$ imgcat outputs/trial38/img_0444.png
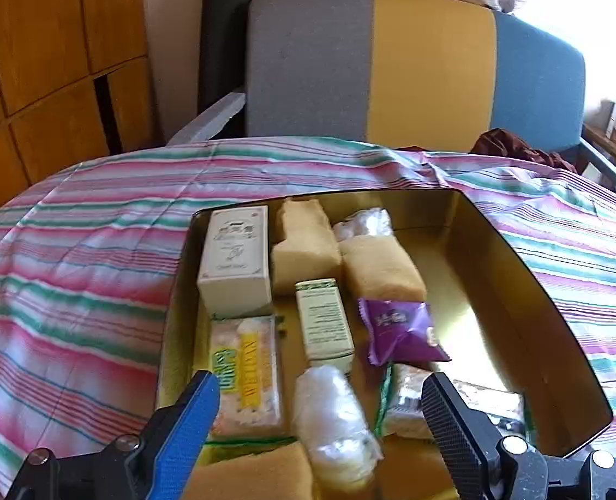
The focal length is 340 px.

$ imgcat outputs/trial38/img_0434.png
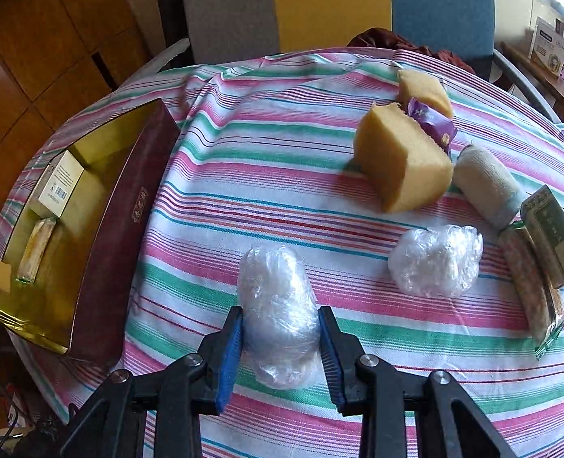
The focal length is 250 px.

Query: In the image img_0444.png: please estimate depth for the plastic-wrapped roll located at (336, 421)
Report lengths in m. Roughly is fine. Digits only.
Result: 0.16
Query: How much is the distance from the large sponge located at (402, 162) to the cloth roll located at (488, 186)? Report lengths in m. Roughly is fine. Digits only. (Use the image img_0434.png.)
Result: 0.08
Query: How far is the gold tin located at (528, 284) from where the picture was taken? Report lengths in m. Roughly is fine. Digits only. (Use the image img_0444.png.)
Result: 0.23
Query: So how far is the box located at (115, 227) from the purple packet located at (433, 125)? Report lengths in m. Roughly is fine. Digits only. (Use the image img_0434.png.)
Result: 0.29
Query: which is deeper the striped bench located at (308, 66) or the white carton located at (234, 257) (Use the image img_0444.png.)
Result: striped bench
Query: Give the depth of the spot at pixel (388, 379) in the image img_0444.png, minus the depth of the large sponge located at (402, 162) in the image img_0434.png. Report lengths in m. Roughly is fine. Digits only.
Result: 0.05
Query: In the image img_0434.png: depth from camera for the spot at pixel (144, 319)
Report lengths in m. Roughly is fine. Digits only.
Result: 0.15
